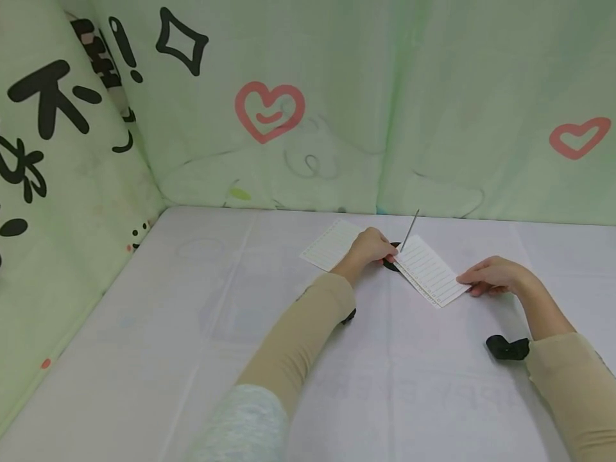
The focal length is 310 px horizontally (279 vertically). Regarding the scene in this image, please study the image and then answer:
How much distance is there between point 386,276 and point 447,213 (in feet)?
0.729

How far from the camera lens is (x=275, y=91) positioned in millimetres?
510

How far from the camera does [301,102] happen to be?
528 mm

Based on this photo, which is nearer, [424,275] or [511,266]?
[511,266]

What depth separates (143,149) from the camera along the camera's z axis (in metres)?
0.588

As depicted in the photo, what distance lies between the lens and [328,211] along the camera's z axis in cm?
67.0

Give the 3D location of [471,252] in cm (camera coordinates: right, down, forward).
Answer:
(30.2, 4.3, 55.4)

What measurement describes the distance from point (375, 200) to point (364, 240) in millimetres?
159

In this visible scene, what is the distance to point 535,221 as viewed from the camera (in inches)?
24.25

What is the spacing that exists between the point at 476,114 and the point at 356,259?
1.047ft

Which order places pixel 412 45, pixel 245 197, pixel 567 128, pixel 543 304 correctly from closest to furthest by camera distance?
pixel 543 304 < pixel 412 45 < pixel 567 128 < pixel 245 197

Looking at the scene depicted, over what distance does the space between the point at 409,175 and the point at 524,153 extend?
195 millimetres

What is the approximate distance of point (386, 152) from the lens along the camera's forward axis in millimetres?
548

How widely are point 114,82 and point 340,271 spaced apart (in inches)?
19.59

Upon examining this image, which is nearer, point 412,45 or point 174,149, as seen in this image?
point 412,45

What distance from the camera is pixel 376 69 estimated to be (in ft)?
1.489

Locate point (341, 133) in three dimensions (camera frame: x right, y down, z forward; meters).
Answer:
(0.060, -0.189, 0.546)

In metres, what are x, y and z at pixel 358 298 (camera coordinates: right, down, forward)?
(0.083, 0.124, 0.513)

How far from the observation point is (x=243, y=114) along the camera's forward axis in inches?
20.11

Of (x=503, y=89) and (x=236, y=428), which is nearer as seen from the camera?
(x=236, y=428)

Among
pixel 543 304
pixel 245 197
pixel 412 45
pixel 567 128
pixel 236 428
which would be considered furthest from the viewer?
pixel 245 197

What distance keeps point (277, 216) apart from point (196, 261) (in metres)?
0.189

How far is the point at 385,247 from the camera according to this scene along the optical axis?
1.692ft
